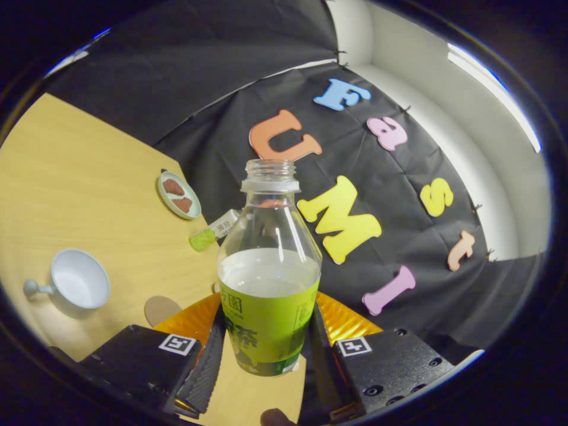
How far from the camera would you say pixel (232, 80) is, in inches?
30.1 inches

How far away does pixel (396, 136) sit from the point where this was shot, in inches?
33.1 inches

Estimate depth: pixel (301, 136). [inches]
33.2 inches

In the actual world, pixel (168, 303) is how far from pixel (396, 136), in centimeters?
124.5 centimeters

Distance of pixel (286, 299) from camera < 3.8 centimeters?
No

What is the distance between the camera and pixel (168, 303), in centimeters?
30.8 centimeters

